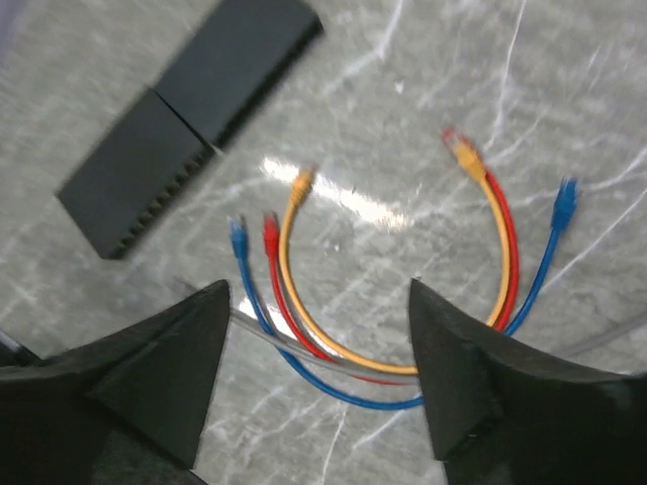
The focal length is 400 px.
Between the point at <21, 79> and the point at <266, 192>, which is at greater depth?
the point at <21, 79>
What's the straight distance from the point at <21, 79> over to the point at <335, 365>? [centimeters]
~52.0 cm
distance from camera to the point at <604, 163>? [centimeters]
~31.3 cm
The point at <608, 213> further away than the point at <180, 33>? True or false?
false
Please report the distance between the lens and the point at <500, 178>. [centimeters]
~33.2 cm
